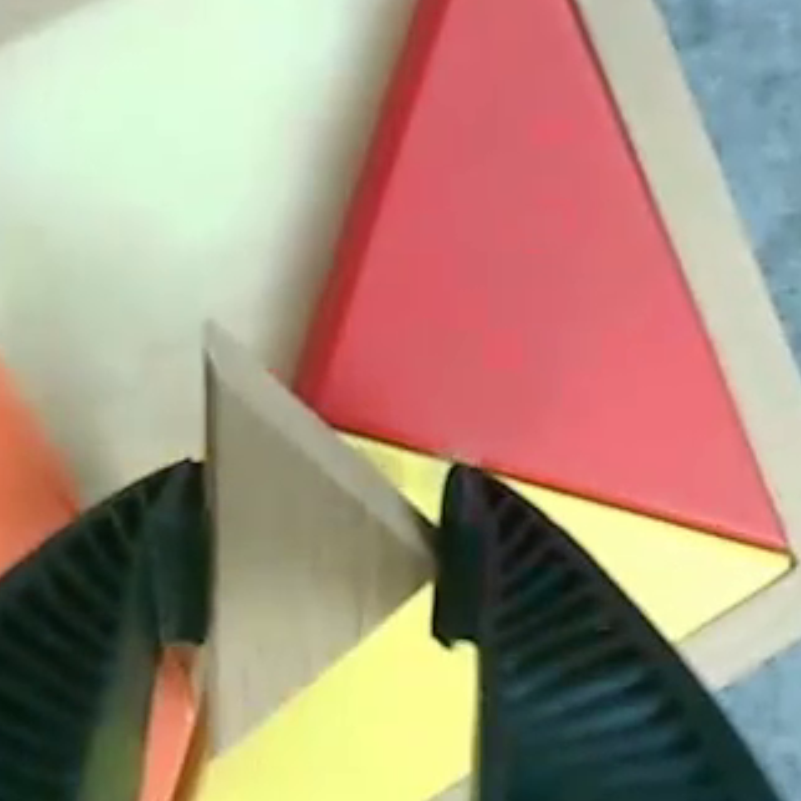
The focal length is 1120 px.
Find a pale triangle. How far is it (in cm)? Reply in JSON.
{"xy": [292, 563], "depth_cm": 11.2}
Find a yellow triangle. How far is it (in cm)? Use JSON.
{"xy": [329, 750], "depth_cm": 13.2}
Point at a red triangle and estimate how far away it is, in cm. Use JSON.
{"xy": [528, 264], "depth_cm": 13.1}
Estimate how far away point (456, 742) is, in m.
0.14
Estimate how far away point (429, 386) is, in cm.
13.0
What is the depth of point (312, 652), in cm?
11.5
